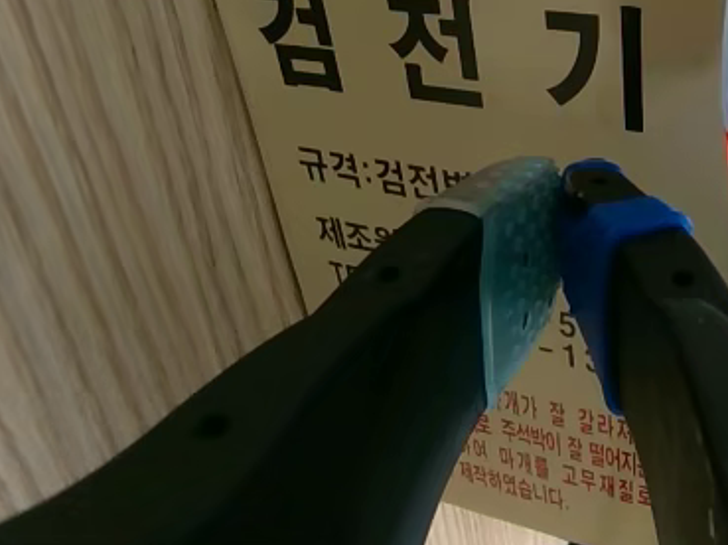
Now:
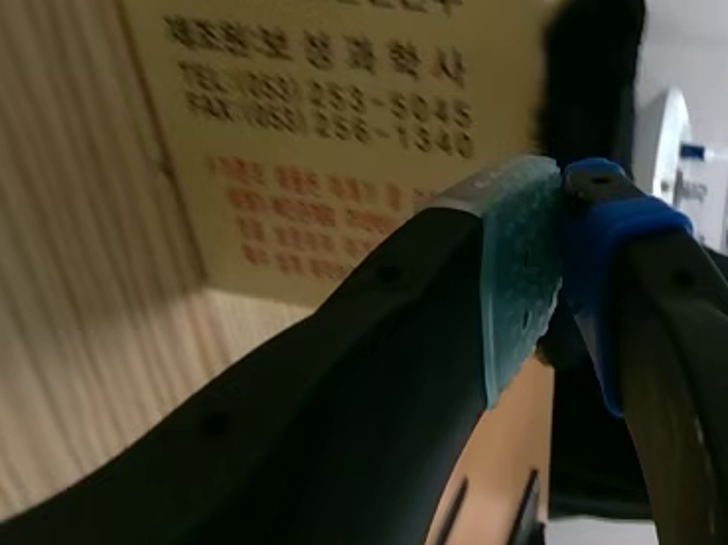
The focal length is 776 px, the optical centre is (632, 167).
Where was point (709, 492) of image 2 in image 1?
on the gripper
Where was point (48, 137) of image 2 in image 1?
[196, 353]
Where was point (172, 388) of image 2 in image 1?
out of view
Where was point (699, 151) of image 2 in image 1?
out of view
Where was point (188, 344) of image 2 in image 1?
hidden
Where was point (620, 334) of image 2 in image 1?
on the gripper
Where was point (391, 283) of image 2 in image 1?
on the gripper
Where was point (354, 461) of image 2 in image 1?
on the gripper
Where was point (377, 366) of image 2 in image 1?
on the gripper
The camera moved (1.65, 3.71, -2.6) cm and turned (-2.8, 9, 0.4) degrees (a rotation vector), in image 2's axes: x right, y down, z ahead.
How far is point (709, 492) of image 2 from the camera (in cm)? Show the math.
Same point in image 1: it moves with the camera, so can't triangulate
Depth: about 6.5 cm
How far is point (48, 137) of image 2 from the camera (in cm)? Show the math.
Same point in image 1: (196, 353)
Lens distortion: too large to triangulate
Depth: about 16.4 cm
